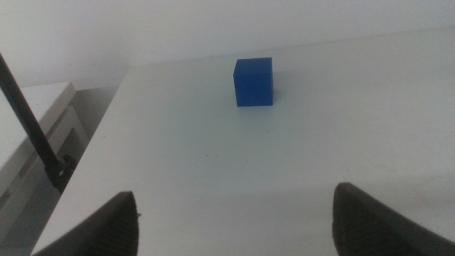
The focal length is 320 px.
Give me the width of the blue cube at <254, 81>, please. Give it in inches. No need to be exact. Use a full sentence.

Measured across, the blue cube at <254, 81> comes to 2 inches.

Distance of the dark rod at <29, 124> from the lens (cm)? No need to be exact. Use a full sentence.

Measured from the camera, the dark rod at <29, 124> is 41 centimetres away.

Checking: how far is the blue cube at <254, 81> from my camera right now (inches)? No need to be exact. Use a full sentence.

The estimated depth of the blue cube at <254, 81> from the camera is 16 inches.

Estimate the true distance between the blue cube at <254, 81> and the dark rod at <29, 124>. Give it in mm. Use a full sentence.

A straight line from the blue cube at <254, 81> to the dark rod at <29, 124> would be 291 millimetres long.

